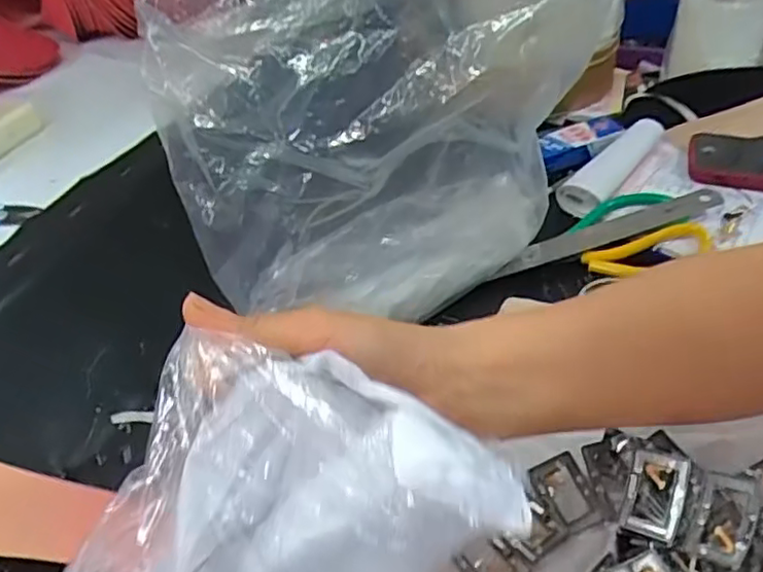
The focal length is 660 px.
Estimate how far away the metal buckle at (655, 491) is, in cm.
33.3
